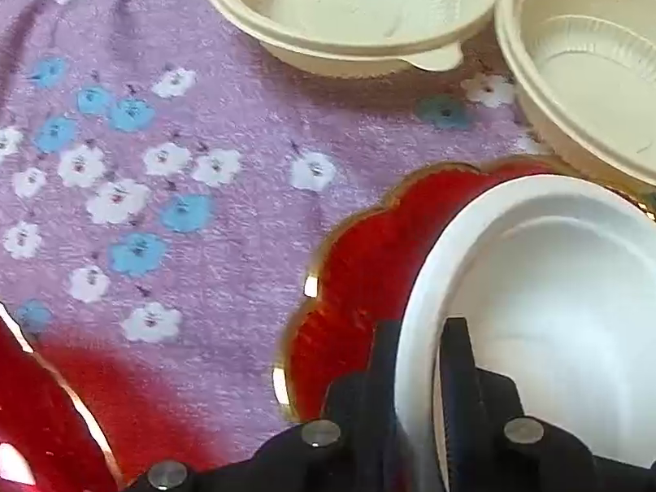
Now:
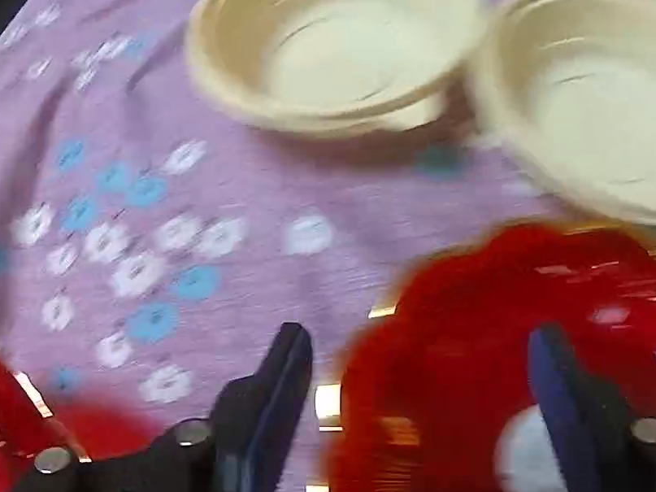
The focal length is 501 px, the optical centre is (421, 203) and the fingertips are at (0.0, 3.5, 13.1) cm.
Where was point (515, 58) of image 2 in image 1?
[527, 24]
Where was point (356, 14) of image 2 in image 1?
out of view
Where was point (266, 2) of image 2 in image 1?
out of view
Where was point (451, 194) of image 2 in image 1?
[458, 145]
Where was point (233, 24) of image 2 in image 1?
out of view
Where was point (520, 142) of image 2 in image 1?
[535, 100]
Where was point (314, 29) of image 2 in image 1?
out of view
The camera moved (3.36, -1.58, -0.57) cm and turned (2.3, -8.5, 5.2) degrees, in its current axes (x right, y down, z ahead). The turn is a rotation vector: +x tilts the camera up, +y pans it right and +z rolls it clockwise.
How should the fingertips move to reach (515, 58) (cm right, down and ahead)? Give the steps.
In image 1: (527, 24)
Lens distortion: small
With the camera's turn undone = (527, 24) rotated by (-2.3, 8.5, -5.2) degrees = (589, 27)
Shift in x = 589 - 515 = 74 px
Pixels from centre = 589 - 421 = 168 px
Depth = (focal length * move right - pixels from centre * move ahead) / shift = (501 * 3.36 - 168 * (-0.57)) / 74 = (1683.36 - (-95.76)) / 74 = 1779.12 / 74 = 24.0 cm
Right of the camera: about 4.7 cm
Down from the camera: about -7.3 cm
Offset = (right, down, depth) - fingertips = (4.7, -7.3, 24.0) - (0.0, 3.5, 13.1) = (4.7, -10.8, 10.9) cm
Would the fingertips close on that exact spot? no
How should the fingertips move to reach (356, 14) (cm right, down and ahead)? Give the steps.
In image 1: out of view, so can't triangulate
Estimated depth: about 28.6 cm
Right of the camera: about -4.0 cm
Down from the camera: about -11.4 cm
Offset = (right, down, depth) - fingertips = (-4.0, -11.4, 28.6) - (0.0, 3.5, 13.1) = (-4.0, -14.9, 15.5) cm
Would the fingertips close on that exact spot? no
